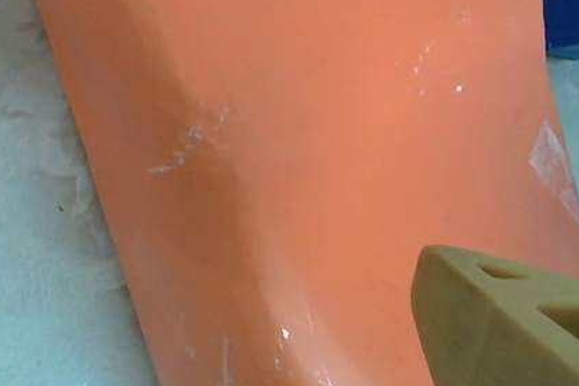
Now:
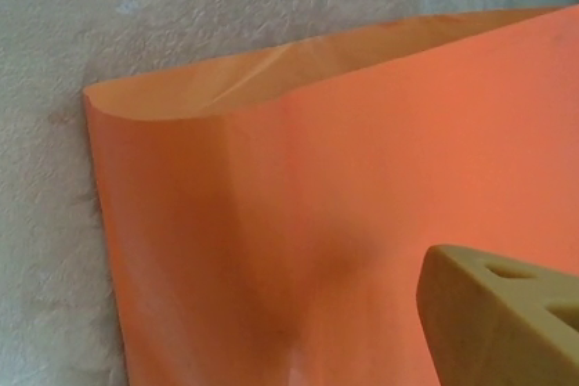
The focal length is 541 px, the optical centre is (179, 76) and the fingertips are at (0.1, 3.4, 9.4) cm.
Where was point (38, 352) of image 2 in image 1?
[5, 154]
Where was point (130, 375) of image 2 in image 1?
[97, 186]
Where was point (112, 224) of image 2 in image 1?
[58, 44]
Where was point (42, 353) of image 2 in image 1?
[9, 156]
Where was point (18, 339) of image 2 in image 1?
out of view
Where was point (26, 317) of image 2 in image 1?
out of view
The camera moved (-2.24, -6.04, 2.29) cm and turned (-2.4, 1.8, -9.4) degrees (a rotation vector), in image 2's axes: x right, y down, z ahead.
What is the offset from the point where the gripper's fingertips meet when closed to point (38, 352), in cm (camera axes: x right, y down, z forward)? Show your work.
Match in image 1: (5, 154)
Lens distortion: small
Without the rotation = (5, 154) rotated by (2.4, -1.8, 9.4) degrees = (-22, 101)
Disparity in y = 101 - 352 = -251 px
Pixels from centre = 101 - 76 = 25 px
Depth = (focal length · move down - pixels from centre · move ahead) / disparity = (541 · (-6.04) - 25 · 2.29) / (-251) = (-3267.64 - 57.25) / (-251) = -3324.89 / (-251) = 13.2 cm
Right of the camera = (x - centre x) · depth / focal length = (38 - 179) · 13.2 / 541 = -3.4 cm
Down from the camera = (y - centre y) · depth / focal length = (352 - 76) · 13.2 / 541 = 6.7 cm
Offset = (right, down, depth) - fingertips = (-3.4, 6.7, 13.2) - (0.1, 3.4, 9.4) = (-3.5, 3.3, 3.8) cm
Between the fingers? no
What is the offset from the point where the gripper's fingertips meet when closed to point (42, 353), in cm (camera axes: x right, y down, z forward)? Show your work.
Match in image 1: (9, 156)
Lens distortion: small
Without the rotation = (9, 156) rotated by (2.4, -1.8, 9.4) degrees = (-18, 103)
Disparity in y = 103 - 353 = -250 px
Pixels from centre = 103 - 76 = 27 px
Depth = (focal length · move down - pixels from centre · move ahead) / disparity = (541 · (-6.04) - 27 · 2.29) / (-250) = (-3267.64 - 61.83) / (-250) = -3329.47 / (-250) = 13.3 cm
Right of the camera = (x - centre x) · depth / focal length = (42 - 179) · 13.3 / 541 = -3.4 cm
Down from the camera = (y - centre y) · depth / focal length = (353 - 76) · 13.3 / 541 = 6.8 cm
Offset = (right, down, depth) - fingertips = (-3.4, 6.8, 13.3) - (0.1, 3.4, 9.4) = (-3.5, 3.4, 3.9) cm
Between the fingers? no
